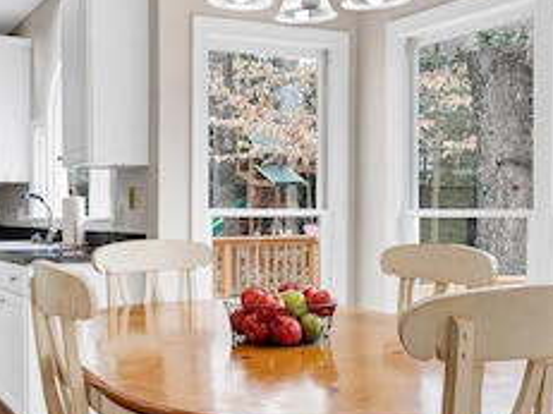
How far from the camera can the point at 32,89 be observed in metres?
5.86

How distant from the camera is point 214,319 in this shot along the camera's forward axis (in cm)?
237

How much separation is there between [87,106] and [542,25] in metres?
2.13

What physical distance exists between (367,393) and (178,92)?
2.56 meters

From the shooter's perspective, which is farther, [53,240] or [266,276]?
[53,240]

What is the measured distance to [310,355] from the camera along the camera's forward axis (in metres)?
1.87

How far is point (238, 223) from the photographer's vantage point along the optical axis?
4.05 meters

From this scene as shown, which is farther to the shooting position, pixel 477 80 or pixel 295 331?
pixel 477 80

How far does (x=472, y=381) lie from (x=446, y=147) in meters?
2.83

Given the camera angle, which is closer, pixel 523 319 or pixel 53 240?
pixel 523 319

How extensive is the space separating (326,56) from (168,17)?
98 centimetres

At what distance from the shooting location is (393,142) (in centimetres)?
411

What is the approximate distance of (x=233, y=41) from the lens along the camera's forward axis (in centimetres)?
398

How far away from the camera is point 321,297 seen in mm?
2095

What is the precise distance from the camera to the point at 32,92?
586 centimetres

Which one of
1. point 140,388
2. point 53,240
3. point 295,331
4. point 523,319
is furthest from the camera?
point 53,240

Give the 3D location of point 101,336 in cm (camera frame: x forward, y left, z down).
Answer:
(206, 49, 36)

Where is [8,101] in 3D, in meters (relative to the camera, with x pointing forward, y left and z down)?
(5.80, 2.13, -0.83)

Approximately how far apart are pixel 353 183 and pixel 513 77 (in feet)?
3.46

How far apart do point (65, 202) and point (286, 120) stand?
1.35 meters

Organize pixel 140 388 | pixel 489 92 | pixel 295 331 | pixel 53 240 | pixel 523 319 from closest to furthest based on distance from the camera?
1. pixel 523 319
2. pixel 140 388
3. pixel 295 331
4. pixel 489 92
5. pixel 53 240

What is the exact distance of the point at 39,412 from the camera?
11.6 ft

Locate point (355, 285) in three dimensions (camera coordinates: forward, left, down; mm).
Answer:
(4329, -422, 442)
